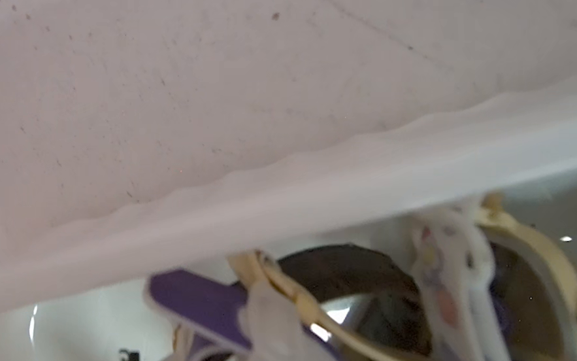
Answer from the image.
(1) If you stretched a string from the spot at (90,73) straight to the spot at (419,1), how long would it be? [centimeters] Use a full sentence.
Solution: The vector from the spot at (90,73) to the spot at (419,1) has a length of 8.4 cm.
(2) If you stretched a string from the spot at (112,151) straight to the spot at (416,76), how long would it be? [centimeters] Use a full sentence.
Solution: The vector from the spot at (112,151) to the spot at (416,76) has a length of 8.0 cm.
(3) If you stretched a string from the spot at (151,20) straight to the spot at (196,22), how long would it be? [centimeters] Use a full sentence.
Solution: The vector from the spot at (151,20) to the spot at (196,22) has a length of 1.2 cm.
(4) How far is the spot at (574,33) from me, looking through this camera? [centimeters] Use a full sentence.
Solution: From the viewpoint of this photo, the spot at (574,33) is 11.7 cm away.
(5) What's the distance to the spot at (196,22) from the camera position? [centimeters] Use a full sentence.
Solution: In this image, the depth of the spot at (196,22) is roughly 10.9 cm.
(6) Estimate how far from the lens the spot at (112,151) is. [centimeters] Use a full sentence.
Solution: The spot at (112,151) has a depth from the camera of 11.7 cm.
